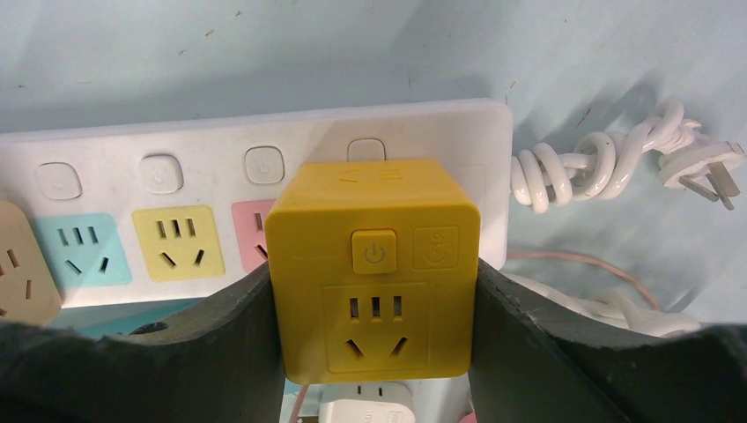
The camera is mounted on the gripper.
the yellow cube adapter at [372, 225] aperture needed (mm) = 56
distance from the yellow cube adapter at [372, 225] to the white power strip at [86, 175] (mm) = 127
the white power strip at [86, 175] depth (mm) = 150
